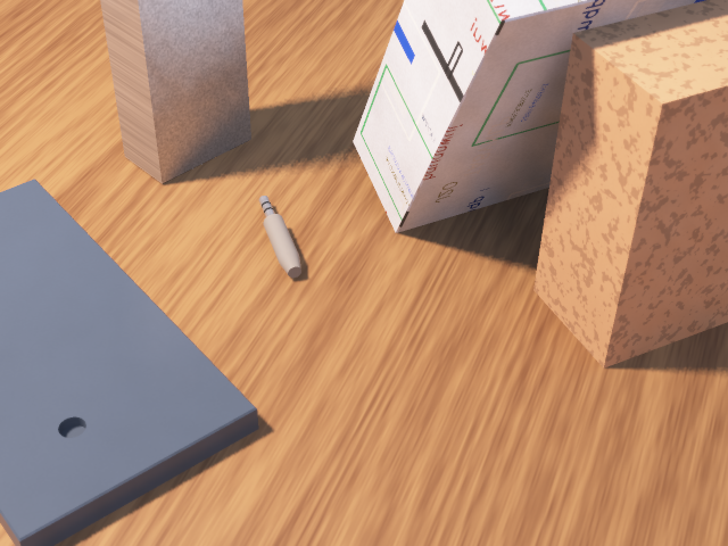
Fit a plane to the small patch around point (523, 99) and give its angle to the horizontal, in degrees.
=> 64°.
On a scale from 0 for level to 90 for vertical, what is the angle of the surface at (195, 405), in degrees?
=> 0°.
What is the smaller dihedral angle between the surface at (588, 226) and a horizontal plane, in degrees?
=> 90°.
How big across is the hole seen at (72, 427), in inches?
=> 0.3 inches.
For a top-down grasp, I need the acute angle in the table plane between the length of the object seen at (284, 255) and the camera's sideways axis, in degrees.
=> 72°.
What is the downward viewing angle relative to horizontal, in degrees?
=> 41°.
